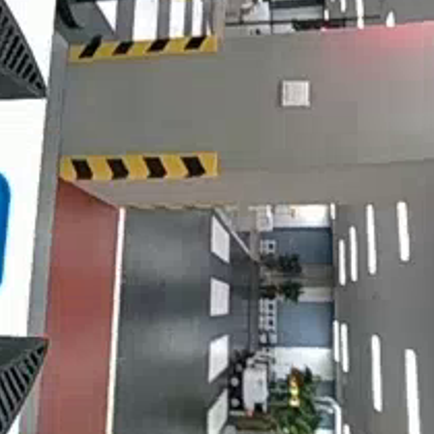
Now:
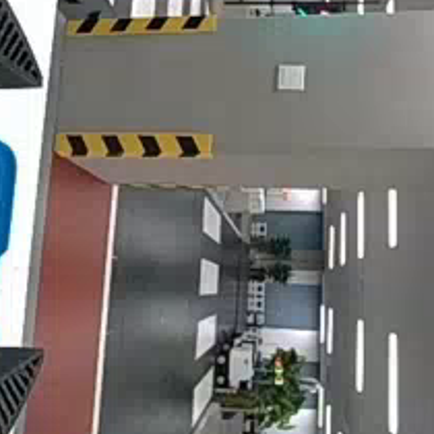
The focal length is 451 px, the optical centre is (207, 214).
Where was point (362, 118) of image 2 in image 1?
[370, 132]
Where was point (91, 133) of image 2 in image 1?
[96, 157]
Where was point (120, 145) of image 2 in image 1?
[125, 168]
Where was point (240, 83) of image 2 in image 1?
[244, 101]
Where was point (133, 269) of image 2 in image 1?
[140, 292]
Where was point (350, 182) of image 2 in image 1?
[357, 197]
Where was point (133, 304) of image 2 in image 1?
[141, 327]
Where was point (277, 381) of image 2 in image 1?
[293, 402]
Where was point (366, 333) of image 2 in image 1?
[382, 350]
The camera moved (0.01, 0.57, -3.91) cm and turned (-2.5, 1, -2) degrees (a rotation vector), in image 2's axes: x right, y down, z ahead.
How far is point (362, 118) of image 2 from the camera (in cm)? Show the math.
Same point in image 1: (370, 132)
Lens distortion: small
Without the rotation = (370, 132) rotated by (2.5, -1, 2) degrees = (366, 118)
Parallax in x = 366 - 362 = 4 px, too small to triangulate
Depth by eye ~ 203.6 cm
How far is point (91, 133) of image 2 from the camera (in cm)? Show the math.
Same point in image 1: (96, 157)
Lens distortion: small
Without the rotation = (96, 157) rotated by (2.5, -1, 2) degrees = (89, 133)
Parallax in x = 89 - 91 = -2 px, too small to triangulate
Depth by eye ~ 222.5 cm
